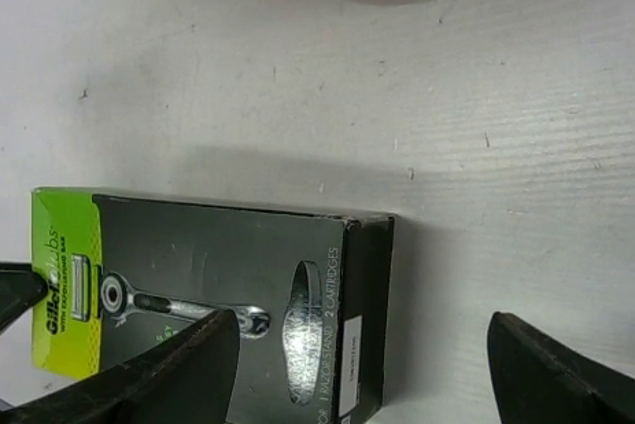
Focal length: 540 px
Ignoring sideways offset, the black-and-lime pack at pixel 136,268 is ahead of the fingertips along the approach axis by 7.2 cm.
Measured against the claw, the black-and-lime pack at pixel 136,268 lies left.
